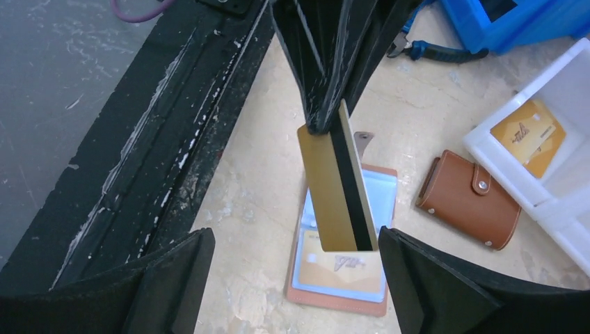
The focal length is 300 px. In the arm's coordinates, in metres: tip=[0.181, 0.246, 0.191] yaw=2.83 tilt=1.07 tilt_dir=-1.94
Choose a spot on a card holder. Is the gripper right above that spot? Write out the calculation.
Card holder: at (463, 197)
Where the gripper would land: (279, 261)
Offset right in the image ≈ 0.206 m
Offset up in the image ≈ 0.066 m
Image right, in the arm's axes = (cos(yaw), sin(yaw)) = (cos(2.83), sin(2.83)) = (-0.952, 0.307)
Image up, in the arm's axes = (-sin(yaw), cos(yaw)) = (-0.307, -0.952)
Move = offset right × image right + offset up × image up = 0.206 × (-0.952, 0.307) + 0.066 × (-0.307, -0.952) = (-0.216, 0.000) m
Goal = tip + move = (0.181, 0.246) + (-0.216, 0.000) = (-0.035, 0.246) m
Distance to move = √((-0.216)² + 0.000²) = 0.216 m
Lined up (within 0.02 m)? 0.216 ≥ 0.02, so no
